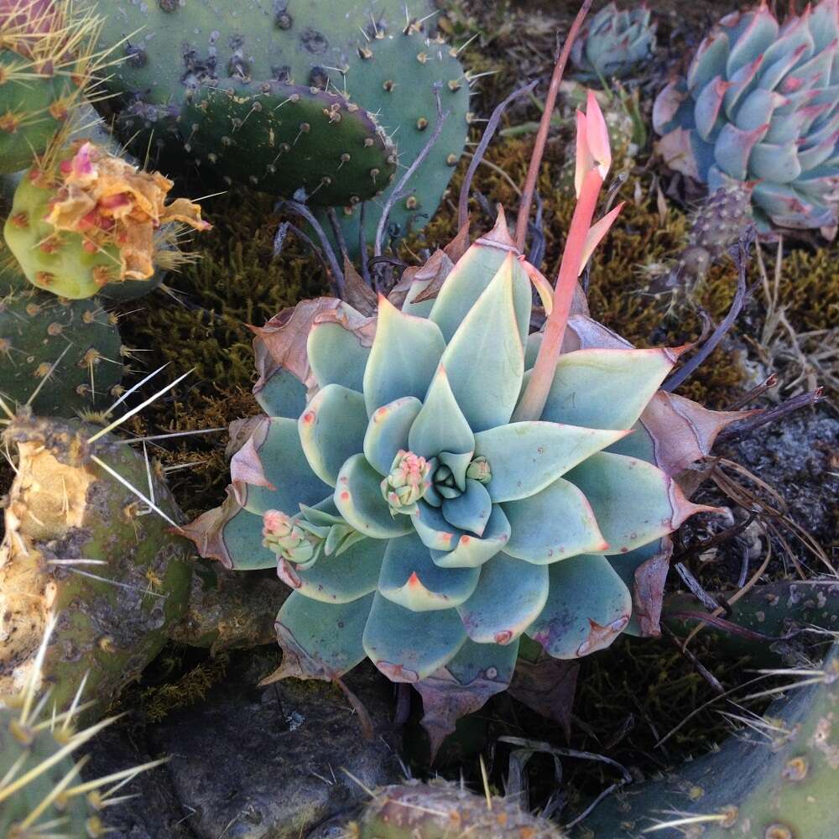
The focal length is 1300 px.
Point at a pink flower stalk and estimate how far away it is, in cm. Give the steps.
Location: (573, 252)
Edge pixels: (533, 418), (596, 98)
Size in pixels = sqrt((596 - 533)^2 + (418 - 98)^2) = 326 px
True size ≈ 9.5 cm
Distance = focal length * true size / size in pixels = 1300 * 9.5 / 326 = 37.9 cm
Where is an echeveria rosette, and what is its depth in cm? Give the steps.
Location: (465, 489)
Edge pixels: (230, 565), (674, 359)
Size in pixels = sqrt((674 - 230)^2 + (565 - 359)^2) = 489 px
True size ≈ 15.9 cm
Distance = focal length * true size / size in pixels = 1300 * 15.9 / 489 = 42.3 cm
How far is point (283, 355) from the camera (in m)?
0.45
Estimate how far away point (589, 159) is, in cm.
36.4
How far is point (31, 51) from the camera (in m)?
0.41
